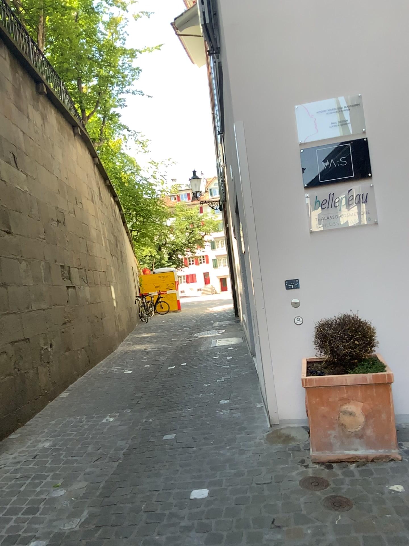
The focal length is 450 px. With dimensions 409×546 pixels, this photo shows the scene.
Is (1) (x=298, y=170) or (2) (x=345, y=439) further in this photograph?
(1) (x=298, y=170)

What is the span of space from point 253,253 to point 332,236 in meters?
0.64

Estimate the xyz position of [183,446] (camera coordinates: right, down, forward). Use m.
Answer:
(-0.17, 1.34, 3.46)

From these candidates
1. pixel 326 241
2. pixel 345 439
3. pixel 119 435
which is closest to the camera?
pixel 345 439

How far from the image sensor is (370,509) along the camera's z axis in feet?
7.58

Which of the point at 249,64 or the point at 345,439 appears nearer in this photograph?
the point at 345,439

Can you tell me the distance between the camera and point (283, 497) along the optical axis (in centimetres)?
254

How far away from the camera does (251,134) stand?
12.0 ft

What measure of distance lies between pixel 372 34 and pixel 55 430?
434 cm

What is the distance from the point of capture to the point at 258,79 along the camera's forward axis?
366 centimetres

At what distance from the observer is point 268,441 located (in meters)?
3.32

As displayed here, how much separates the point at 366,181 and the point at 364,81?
77cm

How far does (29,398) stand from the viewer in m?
4.77

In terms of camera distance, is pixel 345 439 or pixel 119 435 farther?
pixel 119 435

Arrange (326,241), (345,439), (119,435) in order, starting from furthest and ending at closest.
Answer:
1. (119,435)
2. (326,241)
3. (345,439)

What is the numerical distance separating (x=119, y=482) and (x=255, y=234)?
2.07 meters

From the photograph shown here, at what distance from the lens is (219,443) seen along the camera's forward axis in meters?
3.41

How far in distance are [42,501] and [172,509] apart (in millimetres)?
924

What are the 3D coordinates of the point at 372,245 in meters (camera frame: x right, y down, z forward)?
(1.28, -0.20, 3.45)

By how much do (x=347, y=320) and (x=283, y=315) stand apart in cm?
66

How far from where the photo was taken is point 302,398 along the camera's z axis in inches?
138

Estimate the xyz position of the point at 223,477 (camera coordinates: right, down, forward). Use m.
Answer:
(0.12, 1.30, 2.86)

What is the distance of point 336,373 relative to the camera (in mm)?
3039
